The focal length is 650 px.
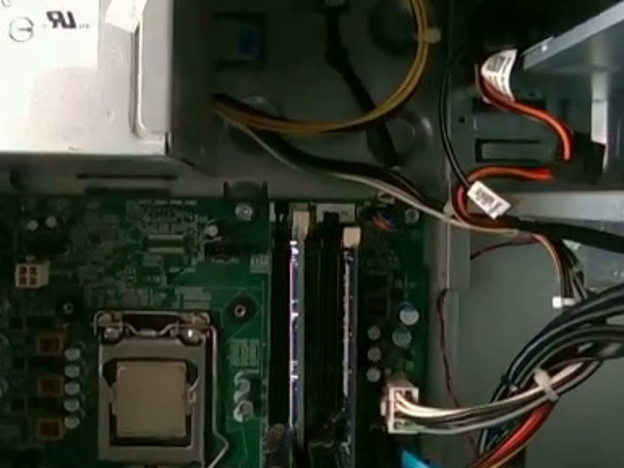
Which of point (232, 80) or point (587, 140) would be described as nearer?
point (587, 140)

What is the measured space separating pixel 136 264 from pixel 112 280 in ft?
0.042

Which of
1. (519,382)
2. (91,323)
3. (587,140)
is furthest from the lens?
(91,323)

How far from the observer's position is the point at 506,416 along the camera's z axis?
238mm

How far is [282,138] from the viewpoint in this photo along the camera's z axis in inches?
11.04

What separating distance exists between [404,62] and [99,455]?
219 mm

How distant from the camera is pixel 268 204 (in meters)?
0.280

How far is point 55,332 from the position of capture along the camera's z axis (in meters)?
0.272

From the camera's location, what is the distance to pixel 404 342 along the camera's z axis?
0.279 m

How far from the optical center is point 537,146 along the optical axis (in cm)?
29.2

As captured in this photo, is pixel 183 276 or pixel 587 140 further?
pixel 183 276

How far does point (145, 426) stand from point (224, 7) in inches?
7.40

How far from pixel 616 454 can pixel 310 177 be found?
0.649ft

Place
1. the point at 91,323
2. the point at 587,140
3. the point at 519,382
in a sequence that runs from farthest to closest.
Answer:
the point at 91,323 → the point at 519,382 → the point at 587,140

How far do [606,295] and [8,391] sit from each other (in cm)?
24.2

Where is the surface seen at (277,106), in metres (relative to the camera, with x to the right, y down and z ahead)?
(-0.016, -0.058, 0.288)

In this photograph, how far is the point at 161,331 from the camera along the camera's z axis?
275 millimetres

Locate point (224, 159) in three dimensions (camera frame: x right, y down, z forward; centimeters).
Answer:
(-3.9, -3.4, 28.6)

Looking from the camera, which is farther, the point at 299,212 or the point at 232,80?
the point at 232,80

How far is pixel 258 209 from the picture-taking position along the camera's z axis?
280 mm

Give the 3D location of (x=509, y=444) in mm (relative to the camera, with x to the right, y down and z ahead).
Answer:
(70, 75, 239)

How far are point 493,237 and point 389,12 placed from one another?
0.113 metres

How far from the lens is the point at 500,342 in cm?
30.6
